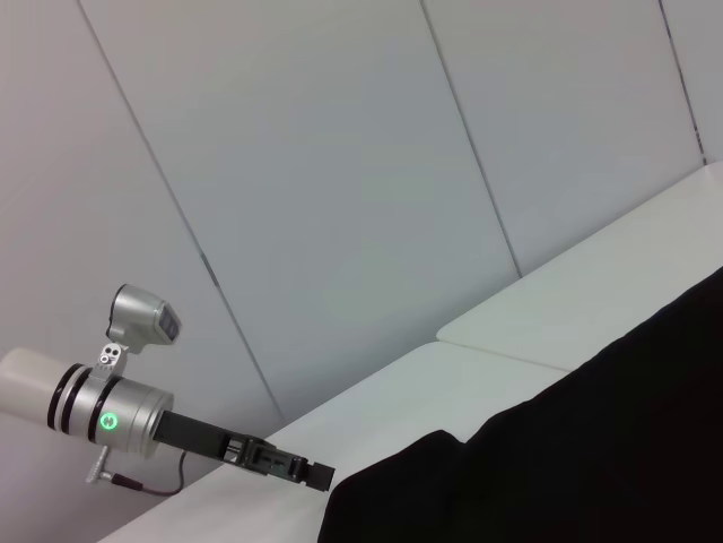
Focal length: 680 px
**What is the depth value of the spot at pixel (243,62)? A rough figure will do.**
Approximately 33 inches

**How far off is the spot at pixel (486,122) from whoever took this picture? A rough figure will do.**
Approximately 38 inches

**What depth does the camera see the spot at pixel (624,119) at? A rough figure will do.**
Approximately 41 inches

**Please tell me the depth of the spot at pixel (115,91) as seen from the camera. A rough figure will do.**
Approximately 31 inches

